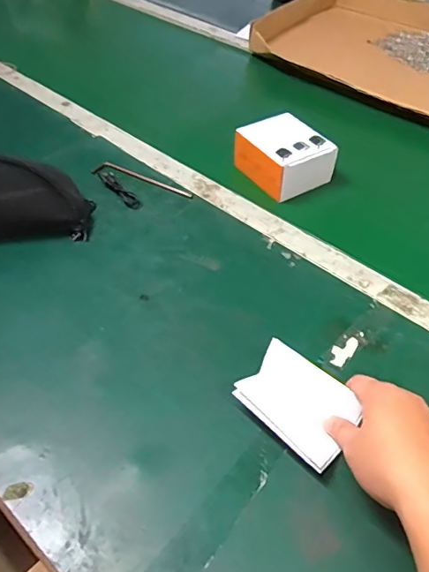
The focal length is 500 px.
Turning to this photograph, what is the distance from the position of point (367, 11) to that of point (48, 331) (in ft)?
3.437

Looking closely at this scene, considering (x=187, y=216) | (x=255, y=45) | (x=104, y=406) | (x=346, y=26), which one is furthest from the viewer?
(x=346, y=26)

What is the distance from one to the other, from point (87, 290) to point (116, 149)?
11.04 inches

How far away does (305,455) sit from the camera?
431 mm

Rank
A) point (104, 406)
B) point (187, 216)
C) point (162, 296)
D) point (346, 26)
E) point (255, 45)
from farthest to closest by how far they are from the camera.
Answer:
point (346, 26), point (255, 45), point (187, 216), point (162, 296), point (104, 406)

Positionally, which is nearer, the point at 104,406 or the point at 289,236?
the point at 104,406

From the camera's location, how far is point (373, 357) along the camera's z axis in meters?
0.519

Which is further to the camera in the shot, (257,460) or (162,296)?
(162,296)

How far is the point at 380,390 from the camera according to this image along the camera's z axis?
409 millimetres

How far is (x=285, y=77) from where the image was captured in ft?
3.143

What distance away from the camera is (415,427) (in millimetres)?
378

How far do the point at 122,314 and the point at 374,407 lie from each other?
288mm

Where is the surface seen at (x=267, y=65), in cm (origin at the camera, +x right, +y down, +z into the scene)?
(10.8, -44.7, 97.3)

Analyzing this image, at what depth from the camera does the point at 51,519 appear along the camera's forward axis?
0.424 meters

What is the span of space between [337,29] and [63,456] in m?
1.036

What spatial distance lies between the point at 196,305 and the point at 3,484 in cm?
24.8

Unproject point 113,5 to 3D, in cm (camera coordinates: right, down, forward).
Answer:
(-28.7, -79.7, 137.3)

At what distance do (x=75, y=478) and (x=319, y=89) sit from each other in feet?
2.616

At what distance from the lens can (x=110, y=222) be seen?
2.157 feet

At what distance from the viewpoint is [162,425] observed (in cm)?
48.5

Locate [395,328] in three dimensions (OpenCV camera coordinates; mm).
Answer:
(197, 46, 539)

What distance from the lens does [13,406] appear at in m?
0.494

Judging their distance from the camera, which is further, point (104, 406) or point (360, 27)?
point (360, 27)
